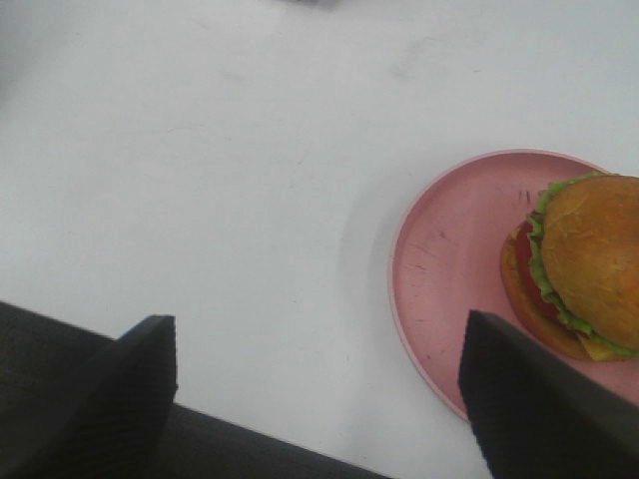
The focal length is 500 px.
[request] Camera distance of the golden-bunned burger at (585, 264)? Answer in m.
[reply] The depth is 0.272 m.
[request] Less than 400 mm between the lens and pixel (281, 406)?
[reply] yep
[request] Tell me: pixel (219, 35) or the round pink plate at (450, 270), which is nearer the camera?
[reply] The round pink plate at (450, 270), by the look of it.
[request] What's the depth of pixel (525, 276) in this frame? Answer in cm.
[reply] 31.2 cm, roughly.
